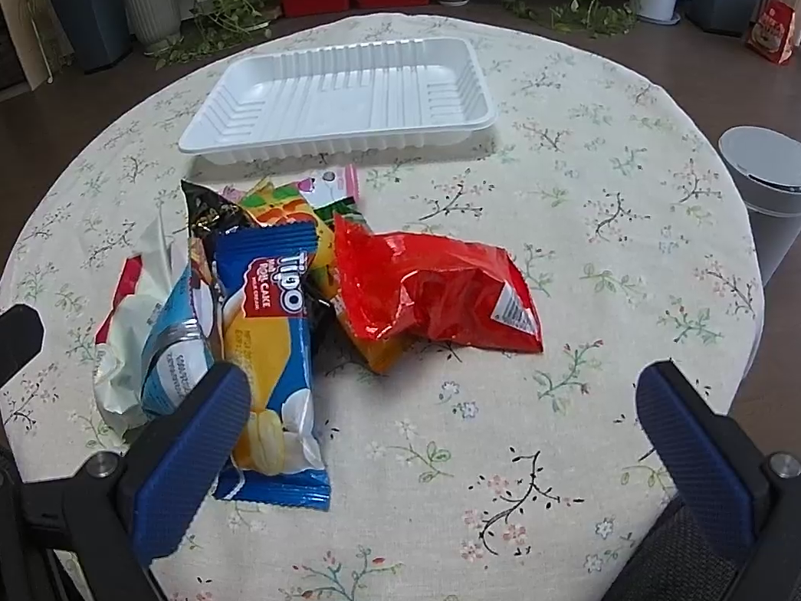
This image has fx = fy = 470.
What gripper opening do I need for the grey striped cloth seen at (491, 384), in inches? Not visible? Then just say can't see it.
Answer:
can't see it
Do you see a blue Tipo cake packet anywhere?
Answer:
yes
